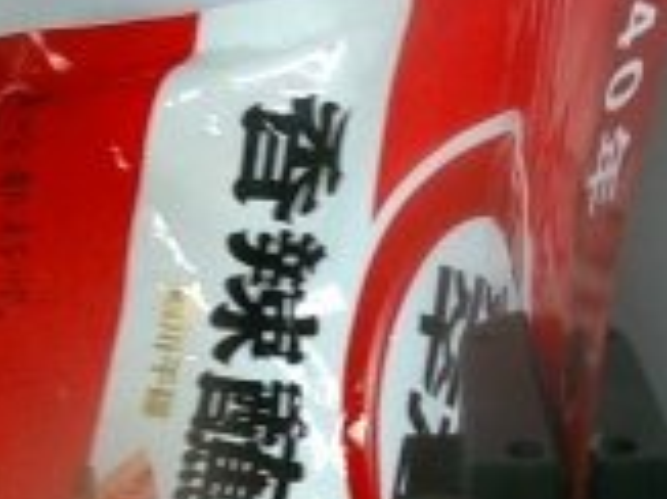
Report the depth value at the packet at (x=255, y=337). Around 17.3cm
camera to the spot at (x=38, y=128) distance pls Around 21.6cm
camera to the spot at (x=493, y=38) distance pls Around 15.3cm
